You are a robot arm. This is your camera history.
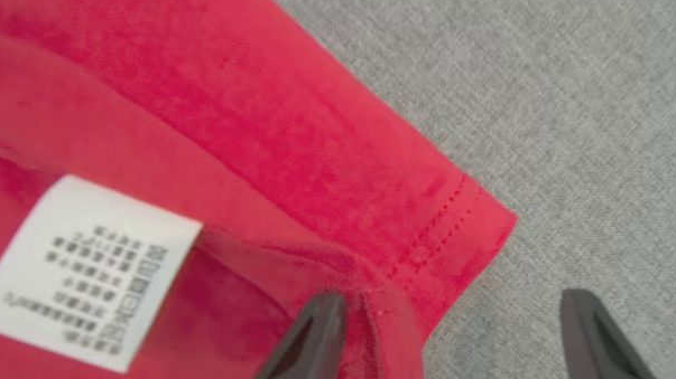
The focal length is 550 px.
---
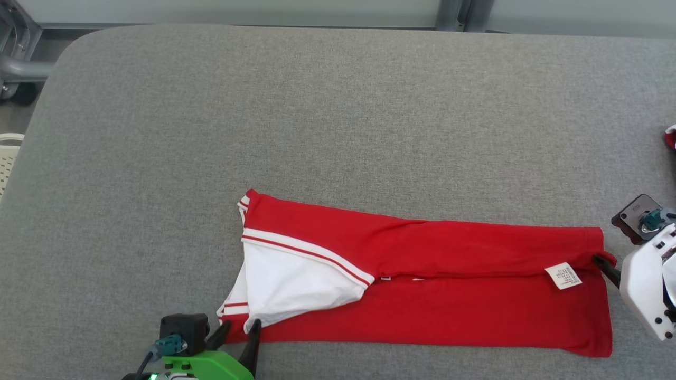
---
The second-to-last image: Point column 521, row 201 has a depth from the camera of 14.3 cm.
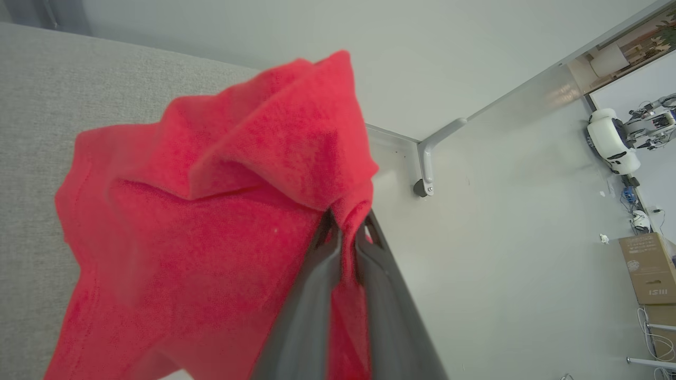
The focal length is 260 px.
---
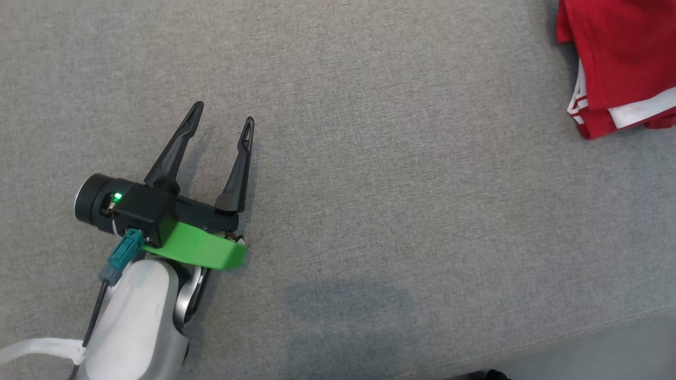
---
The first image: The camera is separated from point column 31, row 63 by 12.2 cm.
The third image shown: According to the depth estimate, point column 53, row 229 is 17.0 cm from the camera.
